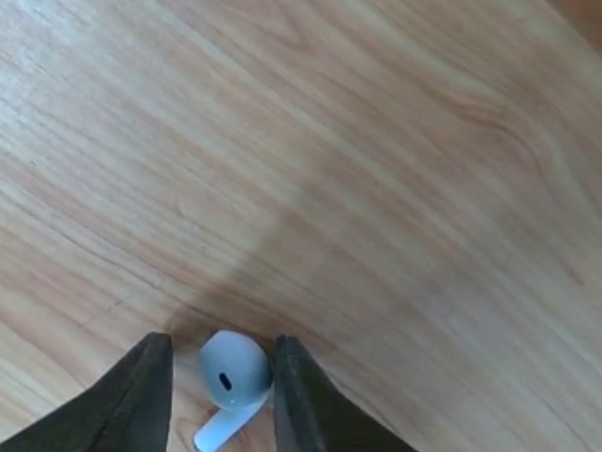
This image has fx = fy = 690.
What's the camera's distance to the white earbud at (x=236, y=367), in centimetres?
14.8 cm
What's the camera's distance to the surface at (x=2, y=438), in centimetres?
16.3 cm
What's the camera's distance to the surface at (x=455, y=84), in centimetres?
12.8 cm
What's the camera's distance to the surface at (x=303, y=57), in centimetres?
12.8 cm
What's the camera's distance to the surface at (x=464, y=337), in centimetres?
14.7 cm
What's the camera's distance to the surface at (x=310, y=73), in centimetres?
12.9 cm
